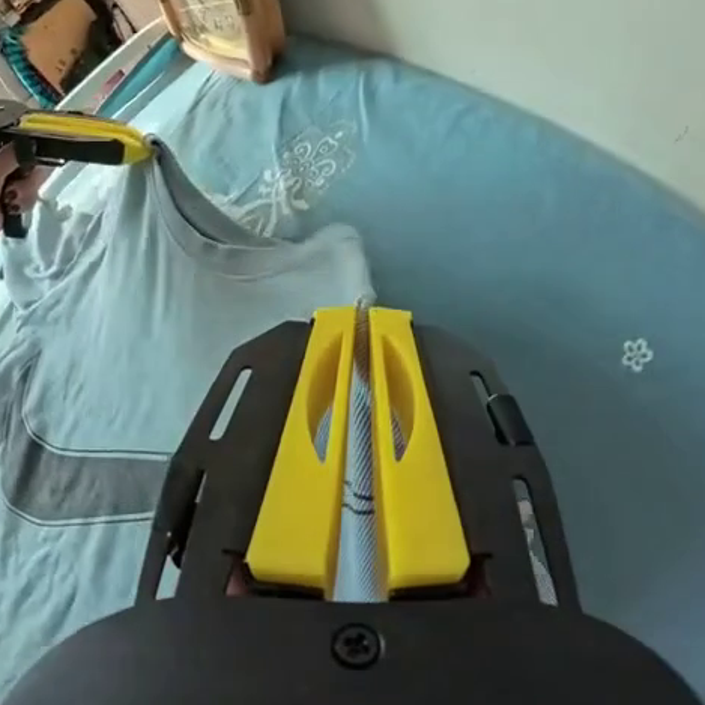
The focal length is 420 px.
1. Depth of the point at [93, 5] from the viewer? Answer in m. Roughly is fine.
1.50 m
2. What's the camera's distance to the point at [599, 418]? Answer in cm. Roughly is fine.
27 cm
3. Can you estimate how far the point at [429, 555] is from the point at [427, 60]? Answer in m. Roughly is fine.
0.52 m
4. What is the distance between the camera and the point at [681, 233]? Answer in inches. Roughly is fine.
11 in
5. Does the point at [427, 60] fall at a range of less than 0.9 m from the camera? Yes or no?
Yes
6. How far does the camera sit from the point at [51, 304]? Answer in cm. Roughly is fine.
54 cm
